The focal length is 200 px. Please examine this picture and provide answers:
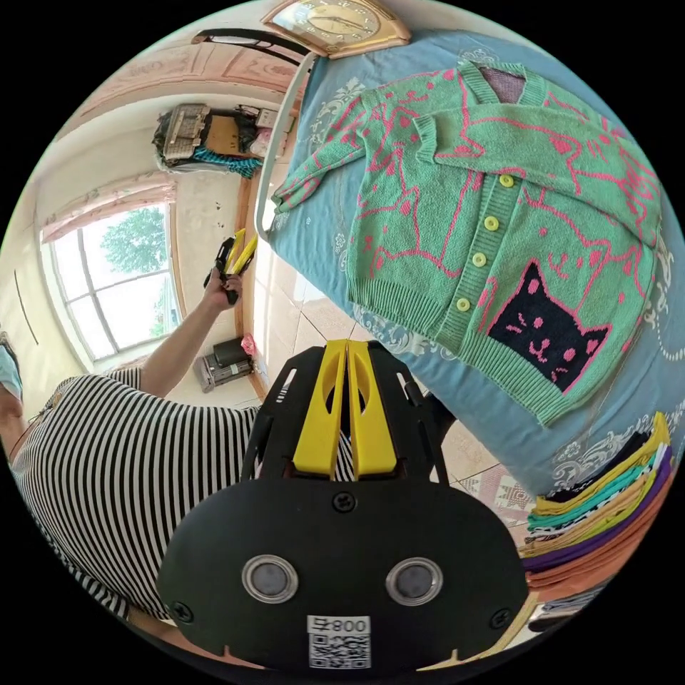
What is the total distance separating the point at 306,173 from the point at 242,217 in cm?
323.0

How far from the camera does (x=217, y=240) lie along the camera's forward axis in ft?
9.249

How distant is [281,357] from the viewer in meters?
3.089

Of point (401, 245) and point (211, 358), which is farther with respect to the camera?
point (211, 358)

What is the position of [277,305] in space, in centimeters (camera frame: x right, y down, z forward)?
(-99.1, -62.1, 277.5)

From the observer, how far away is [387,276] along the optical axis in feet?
1.766

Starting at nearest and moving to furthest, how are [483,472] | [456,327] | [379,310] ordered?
1. [456,327]
2. [379,310]
3. [483,472]

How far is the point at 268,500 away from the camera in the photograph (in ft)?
0.144

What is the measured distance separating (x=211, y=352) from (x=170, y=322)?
4.338 feet

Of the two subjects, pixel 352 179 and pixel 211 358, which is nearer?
pixel 352 179

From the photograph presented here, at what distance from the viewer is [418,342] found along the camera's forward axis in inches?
21.12

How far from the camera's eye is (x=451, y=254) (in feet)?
1.273

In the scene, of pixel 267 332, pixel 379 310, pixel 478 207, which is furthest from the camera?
pixel 267 332

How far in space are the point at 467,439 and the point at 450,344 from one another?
1.114 meters

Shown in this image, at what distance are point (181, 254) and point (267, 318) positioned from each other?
6.461 feet

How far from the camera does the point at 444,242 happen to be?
393 millimetres

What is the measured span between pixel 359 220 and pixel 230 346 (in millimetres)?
4772

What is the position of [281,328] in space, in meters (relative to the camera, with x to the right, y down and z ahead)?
(-0.941, -0.293, 2.850)

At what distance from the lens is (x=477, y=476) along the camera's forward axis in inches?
43.96

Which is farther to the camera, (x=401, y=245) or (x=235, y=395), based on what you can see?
(x=235, y=395)

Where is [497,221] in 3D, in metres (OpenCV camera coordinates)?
(0.307, -0.255, 0.282)

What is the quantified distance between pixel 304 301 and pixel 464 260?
6.519ft

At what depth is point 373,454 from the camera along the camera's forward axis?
63 mm
